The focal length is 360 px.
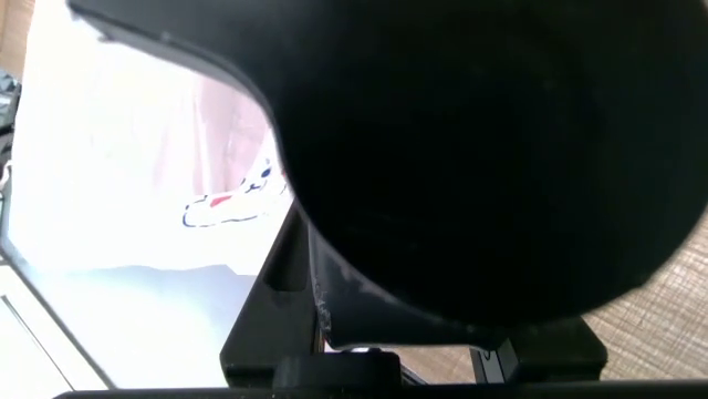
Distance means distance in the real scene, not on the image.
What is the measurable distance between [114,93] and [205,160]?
7.2cm

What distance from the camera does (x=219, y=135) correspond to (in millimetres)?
278

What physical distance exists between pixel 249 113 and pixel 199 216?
0.410 feet

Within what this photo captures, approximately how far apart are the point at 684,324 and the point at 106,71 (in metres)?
0.326

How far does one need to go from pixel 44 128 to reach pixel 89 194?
4.6 cm

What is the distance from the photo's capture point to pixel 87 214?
8.74 inches

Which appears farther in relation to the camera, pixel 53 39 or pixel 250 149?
pixel 250 149

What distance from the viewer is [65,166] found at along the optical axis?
0.696ft

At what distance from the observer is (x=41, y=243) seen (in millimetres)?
208

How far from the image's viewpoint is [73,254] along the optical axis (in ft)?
0.707

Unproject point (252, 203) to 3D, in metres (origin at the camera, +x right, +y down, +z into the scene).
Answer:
(-0.053, 0.003, 0.192)

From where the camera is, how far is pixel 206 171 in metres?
0.278

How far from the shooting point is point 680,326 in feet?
0.512

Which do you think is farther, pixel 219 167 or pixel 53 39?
pixel 219 167

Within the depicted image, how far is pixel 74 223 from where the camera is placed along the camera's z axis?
0.711 ft

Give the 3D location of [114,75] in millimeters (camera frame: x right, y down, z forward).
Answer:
(-148, -76, 223)

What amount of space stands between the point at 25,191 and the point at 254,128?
14.2cm

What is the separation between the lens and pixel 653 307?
16.1 cm

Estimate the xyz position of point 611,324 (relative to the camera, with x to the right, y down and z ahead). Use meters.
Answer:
(0.122, 0.059, 0.169)

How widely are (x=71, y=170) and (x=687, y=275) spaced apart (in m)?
0.324

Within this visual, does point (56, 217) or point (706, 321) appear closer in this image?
point (706, 321)
